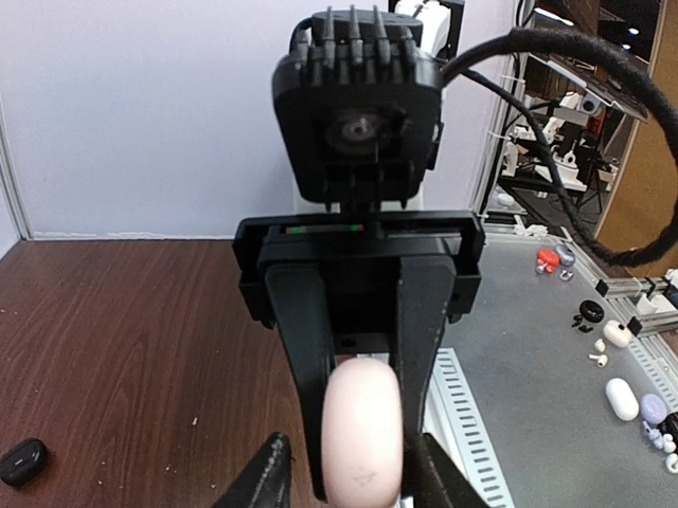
the spot at (580,409) z distance from camera:
37 centimeters.
the spot at (434,199) depth estimate:
70 centimeters.
far object the spot at (243,348) vs the spot at (492,464):
The spot at (243,348).
nearest pick (the spot at (231,52), the spot at (136,183)):
The spot at (231,52).
the spot at (617,402) distance from viewpoint:
36 centimeters.
range the spot at (231,52) to the spot at (492,464):
67 centimeters.
